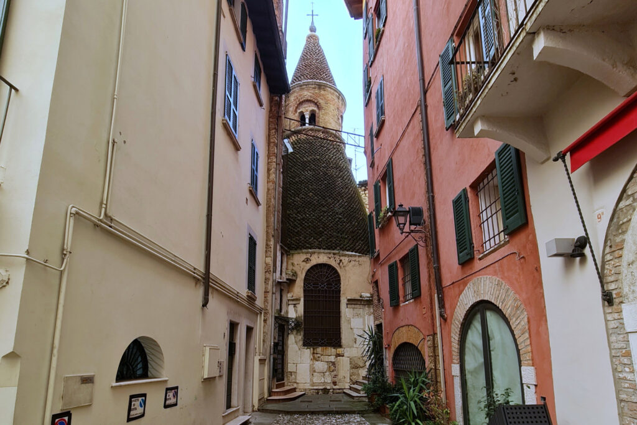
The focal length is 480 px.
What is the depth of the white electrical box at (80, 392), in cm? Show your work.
Edge pixels: (77, 374), (77, 407)
Physical size ≈ 28.1 cm
Size in the image = 407 - 374 = 33 px
Distance from the camera = focal length * physical size / size in the image = 480 * 28.1 / 33 = 408.7 cm
